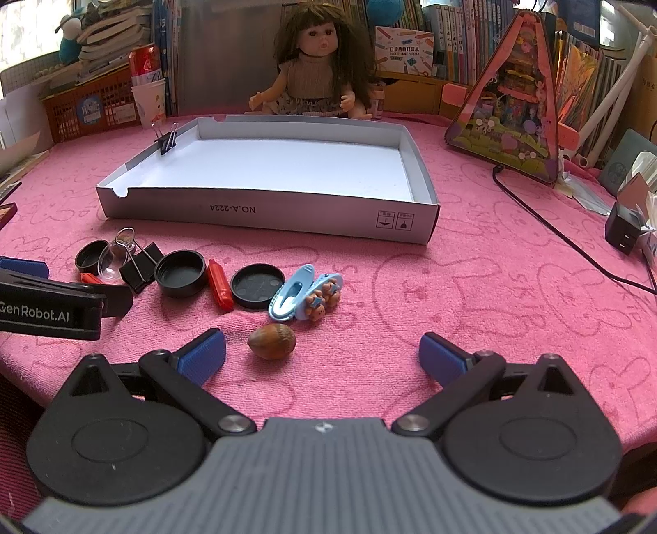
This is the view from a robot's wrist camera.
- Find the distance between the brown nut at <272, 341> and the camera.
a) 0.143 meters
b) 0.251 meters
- a
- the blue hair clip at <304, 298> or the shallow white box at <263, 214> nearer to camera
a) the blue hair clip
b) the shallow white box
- a
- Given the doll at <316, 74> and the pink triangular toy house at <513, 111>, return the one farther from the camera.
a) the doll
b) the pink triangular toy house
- a
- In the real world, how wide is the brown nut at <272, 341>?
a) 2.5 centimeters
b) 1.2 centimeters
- a
